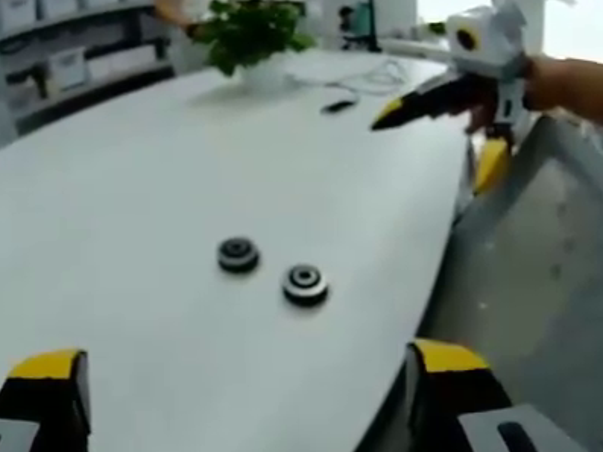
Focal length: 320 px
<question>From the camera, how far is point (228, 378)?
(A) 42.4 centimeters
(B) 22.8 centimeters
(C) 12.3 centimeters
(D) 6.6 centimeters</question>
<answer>(B)</answer>
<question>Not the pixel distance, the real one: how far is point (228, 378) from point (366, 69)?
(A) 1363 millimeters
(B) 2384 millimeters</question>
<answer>(A)</answer>
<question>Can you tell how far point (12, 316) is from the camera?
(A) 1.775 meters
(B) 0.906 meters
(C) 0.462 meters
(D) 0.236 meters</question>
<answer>(D)</answer>
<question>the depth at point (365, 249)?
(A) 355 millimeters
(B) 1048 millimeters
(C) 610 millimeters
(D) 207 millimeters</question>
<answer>(A)</answer>
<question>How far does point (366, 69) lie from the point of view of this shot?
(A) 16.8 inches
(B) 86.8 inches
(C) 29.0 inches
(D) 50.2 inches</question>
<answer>(D)</answer>
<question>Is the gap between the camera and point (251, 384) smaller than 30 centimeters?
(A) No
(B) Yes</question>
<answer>(B)</answer>
